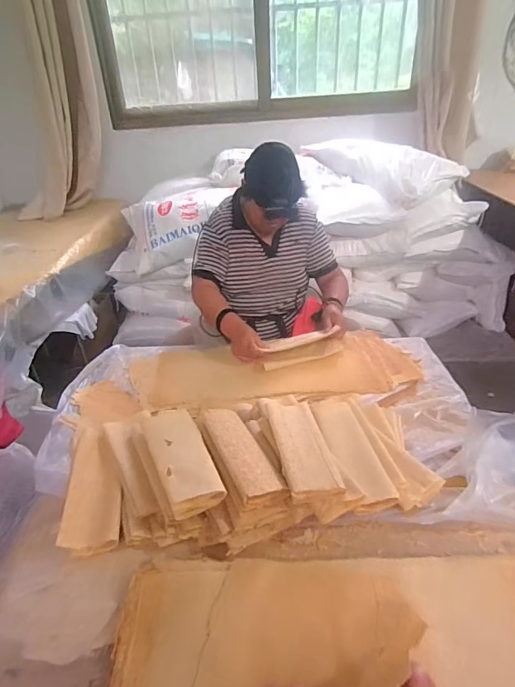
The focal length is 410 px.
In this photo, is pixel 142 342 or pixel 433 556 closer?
pixel 433 556

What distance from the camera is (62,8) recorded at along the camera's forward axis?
1991mm

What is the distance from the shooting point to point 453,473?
0.86 meters

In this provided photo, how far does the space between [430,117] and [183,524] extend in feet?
7.60

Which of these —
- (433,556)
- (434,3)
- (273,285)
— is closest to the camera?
(433,556)

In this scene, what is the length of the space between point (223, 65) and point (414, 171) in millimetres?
1286

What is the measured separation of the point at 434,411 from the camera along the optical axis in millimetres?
1027

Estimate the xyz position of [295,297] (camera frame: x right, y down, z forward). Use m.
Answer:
(0.139, -0.168, 1.517)

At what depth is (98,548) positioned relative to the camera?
0.73 m

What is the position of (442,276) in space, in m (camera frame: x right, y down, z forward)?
(0.949, -0.342, 2.146)

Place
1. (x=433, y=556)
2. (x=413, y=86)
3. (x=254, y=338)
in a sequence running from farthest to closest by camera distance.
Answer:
(x=413, y=86)
(x=254, y=338)
(x=433, y=556)

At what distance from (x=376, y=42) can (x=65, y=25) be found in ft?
5.34

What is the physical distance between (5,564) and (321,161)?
2263 mm

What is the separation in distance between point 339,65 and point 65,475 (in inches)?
101.30

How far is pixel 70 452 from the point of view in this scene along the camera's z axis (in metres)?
0.86

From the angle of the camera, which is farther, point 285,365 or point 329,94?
point 329,94

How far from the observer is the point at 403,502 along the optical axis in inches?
31.15

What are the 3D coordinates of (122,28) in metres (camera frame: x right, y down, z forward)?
(-0.723, -1.676, 2.223)

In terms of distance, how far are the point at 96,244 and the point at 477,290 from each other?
200.3 centimetres

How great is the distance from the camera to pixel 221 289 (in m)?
1.42

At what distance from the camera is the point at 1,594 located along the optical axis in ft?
2.27

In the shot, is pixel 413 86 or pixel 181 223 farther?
pixel 413 86

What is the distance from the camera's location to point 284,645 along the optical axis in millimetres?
593
